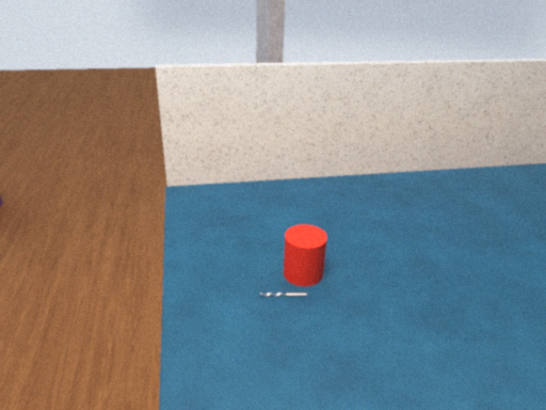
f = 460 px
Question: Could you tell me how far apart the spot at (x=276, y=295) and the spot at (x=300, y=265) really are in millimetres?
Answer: 45

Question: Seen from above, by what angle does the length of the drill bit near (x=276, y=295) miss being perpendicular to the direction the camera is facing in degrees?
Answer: 2

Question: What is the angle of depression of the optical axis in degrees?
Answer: 30

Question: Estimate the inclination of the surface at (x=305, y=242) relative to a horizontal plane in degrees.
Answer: 2

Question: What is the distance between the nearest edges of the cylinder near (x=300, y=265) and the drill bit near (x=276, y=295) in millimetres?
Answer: 16

